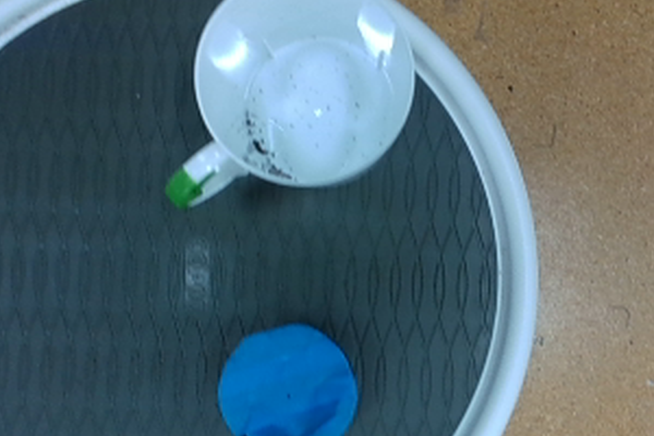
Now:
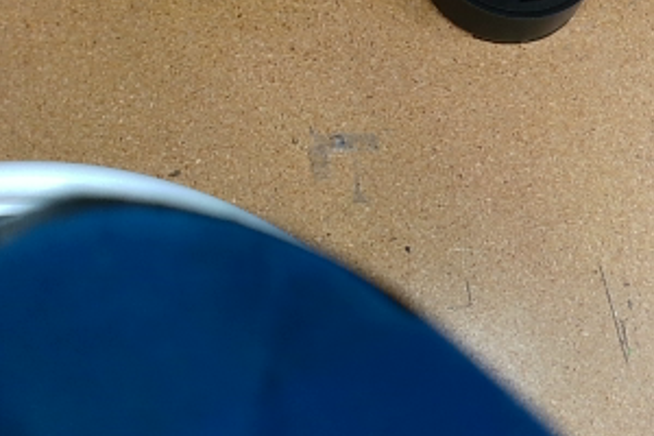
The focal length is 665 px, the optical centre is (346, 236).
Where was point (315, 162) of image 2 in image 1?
out of view
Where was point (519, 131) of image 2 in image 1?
[637, 4]
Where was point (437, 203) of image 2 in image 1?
[546, 54]
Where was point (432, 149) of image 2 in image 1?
[555, 4]
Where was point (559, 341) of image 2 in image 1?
[619, 190]
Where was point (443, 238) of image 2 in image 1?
[544, 85]
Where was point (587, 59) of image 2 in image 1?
out of view
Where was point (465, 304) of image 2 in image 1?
[547, 144]
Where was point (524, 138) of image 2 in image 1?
[640, 10]
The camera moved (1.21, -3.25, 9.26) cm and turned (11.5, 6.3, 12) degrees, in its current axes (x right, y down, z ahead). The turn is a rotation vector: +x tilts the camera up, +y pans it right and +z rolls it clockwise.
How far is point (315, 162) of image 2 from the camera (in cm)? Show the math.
Same point in image 1: out of view, so can't triangulate
Depth ~ 41.7 cm
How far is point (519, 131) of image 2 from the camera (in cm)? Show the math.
Same point in image 1: (637, 4)
Lens distortion: small
Without the rotation = (637, 4) rotated by (-11.5, -6.3, -12) degrees = (505, 108)
Parallax in y = 108 - 131 = -23 px
Pixels from centre = 108 - 236 = -128 px
Depth = (focal length * move down - pixels from centre * move ahead) / parallax = (665 * (-3.25) - (-128) * 9.26) / (-23) = (-2161.25 - (-1185.28)) / (-23) = -975.97 / (-23) = 42.4 cm
